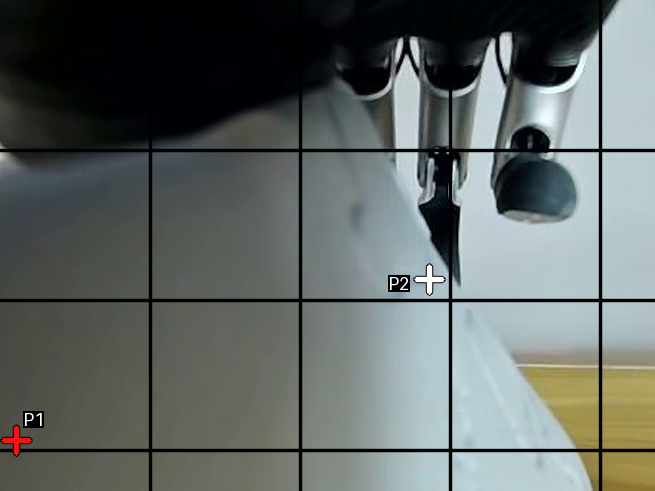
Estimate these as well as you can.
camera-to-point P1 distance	50 mm.
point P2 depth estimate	82 mm.
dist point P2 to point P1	65 mm.
